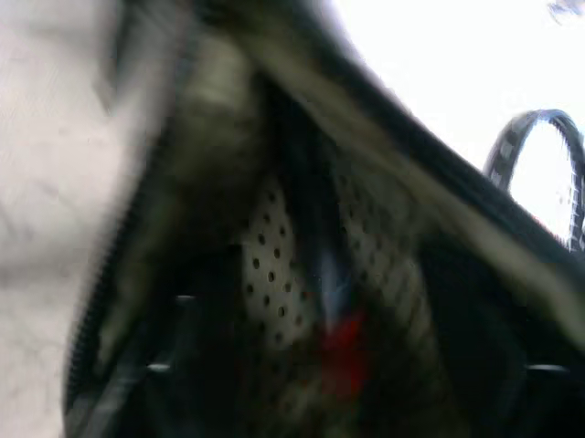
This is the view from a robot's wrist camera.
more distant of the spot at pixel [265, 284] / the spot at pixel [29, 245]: spot at pixel [265, 284]
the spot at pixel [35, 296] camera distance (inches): 4
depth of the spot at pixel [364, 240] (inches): 5
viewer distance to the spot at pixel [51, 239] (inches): 4
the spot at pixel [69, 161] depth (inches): 4
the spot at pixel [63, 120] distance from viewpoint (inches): 4
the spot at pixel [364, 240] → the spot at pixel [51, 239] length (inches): 4
